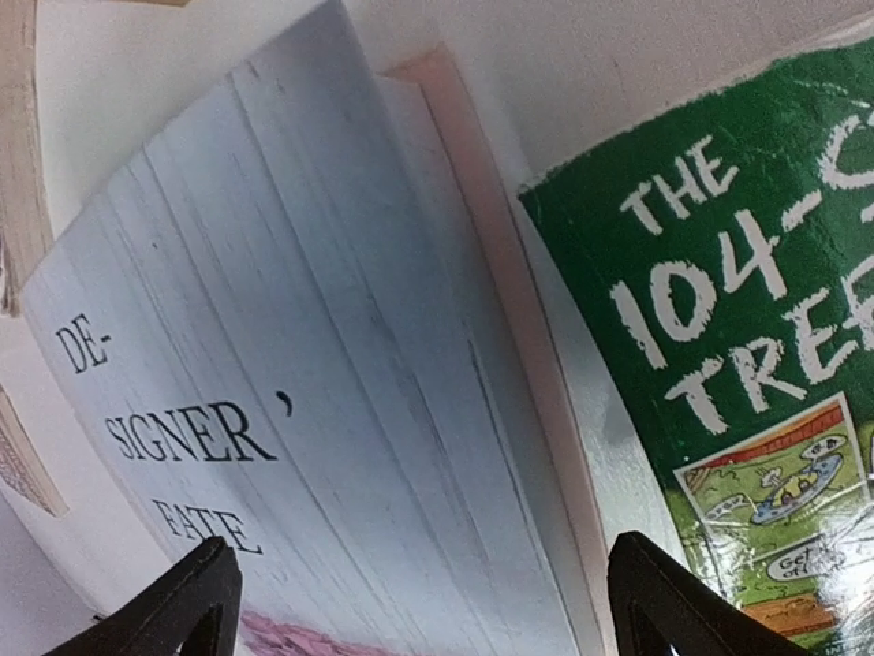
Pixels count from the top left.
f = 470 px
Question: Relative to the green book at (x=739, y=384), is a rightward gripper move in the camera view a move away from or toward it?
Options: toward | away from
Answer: toward

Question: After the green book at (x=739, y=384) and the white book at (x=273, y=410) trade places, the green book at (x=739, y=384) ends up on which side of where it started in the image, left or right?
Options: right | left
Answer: left

